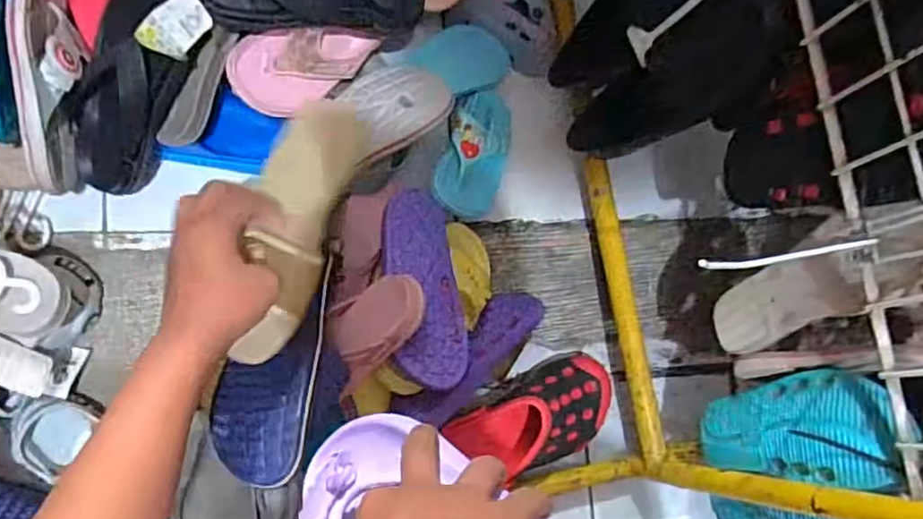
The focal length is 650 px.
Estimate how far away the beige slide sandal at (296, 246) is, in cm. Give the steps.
Endpoints: (336, 101), (236, 363)
Real size ≈ 23.9 cm
Size in pixels = sqrt((336 - 236)^2 + (363 - 101)^2) = 280 px
Distance from the camera = focal length * real size / size in pixels = 650 * 23.9 / 280 = 55.5 cm
